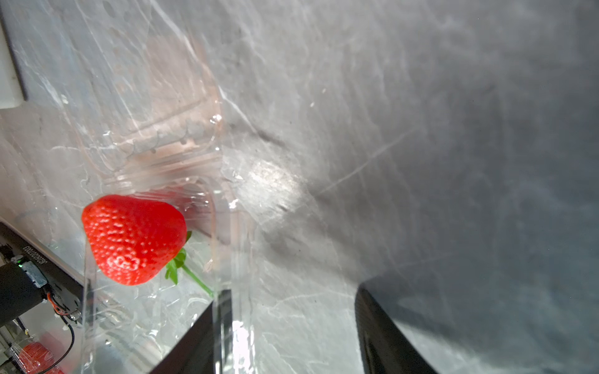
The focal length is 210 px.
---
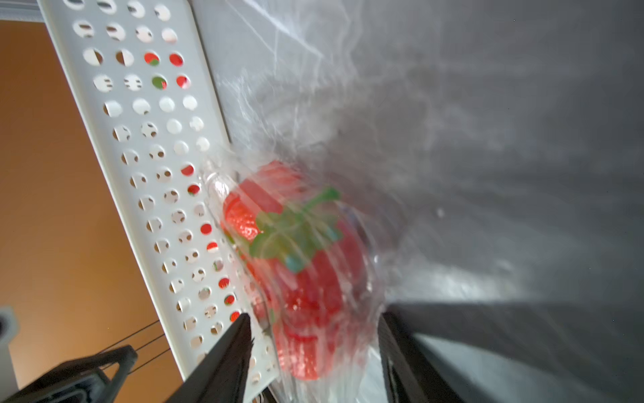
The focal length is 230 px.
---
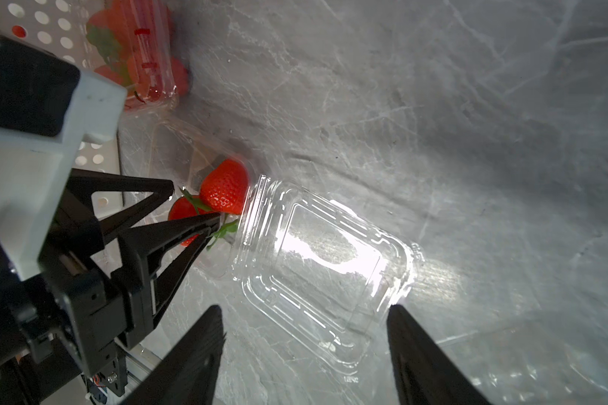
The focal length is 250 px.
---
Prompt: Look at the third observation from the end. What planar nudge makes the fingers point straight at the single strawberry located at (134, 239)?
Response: Left 7.5 cm and up 2.2 cm.

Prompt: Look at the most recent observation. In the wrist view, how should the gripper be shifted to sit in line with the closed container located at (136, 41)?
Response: Left 12.9 cm and up 8.8 cm.

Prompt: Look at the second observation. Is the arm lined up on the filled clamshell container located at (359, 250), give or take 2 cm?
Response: No.

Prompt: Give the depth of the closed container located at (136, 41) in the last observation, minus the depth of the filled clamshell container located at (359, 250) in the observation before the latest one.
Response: 9.8 cm.

